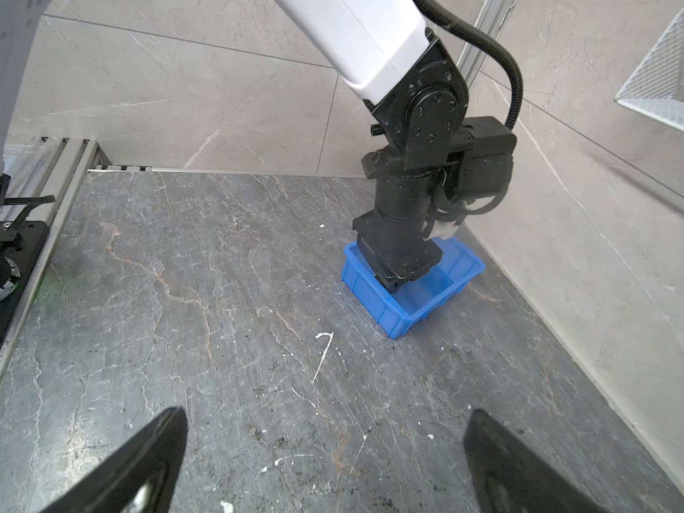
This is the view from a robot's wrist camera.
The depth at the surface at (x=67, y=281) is 33 cm.
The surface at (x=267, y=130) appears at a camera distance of 59 cm.
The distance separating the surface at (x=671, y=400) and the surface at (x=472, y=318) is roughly 24 cm.
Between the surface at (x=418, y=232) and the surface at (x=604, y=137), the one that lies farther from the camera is the surface at (x=604, y=137).
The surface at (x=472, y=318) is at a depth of 46 cm.
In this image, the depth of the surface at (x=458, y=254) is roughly 48 cm.
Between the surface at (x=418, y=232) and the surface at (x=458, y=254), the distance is 20 cm.
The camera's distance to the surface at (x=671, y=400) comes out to 39 cm.
